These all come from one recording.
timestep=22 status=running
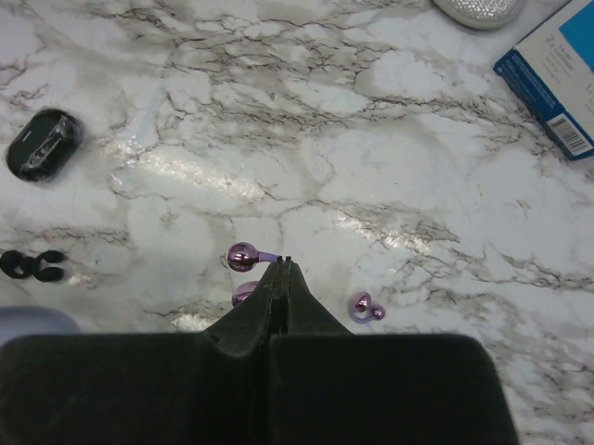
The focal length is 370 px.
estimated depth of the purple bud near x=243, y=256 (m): 0.147
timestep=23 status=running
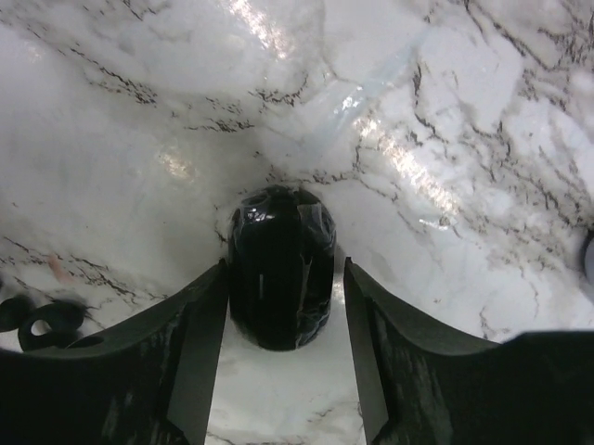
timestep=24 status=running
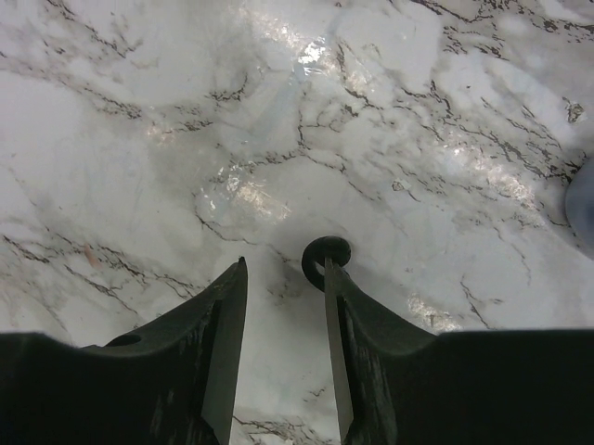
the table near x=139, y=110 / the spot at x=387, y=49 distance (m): 0.114
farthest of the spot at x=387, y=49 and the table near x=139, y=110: table near x=139, y=110
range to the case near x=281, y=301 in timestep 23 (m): 0.130
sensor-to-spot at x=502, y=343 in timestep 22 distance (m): 0.310
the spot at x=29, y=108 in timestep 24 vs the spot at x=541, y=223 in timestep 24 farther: spot at x=29, y=108 in timestep 24
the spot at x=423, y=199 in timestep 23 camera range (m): 0.147
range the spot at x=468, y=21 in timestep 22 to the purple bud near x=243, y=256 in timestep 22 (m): 0.312
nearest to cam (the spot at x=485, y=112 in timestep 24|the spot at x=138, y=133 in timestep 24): spot at x=485, y=112 in timestep 24
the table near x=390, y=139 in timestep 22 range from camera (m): 0.322
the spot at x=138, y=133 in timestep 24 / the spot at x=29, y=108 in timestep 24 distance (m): 0.061
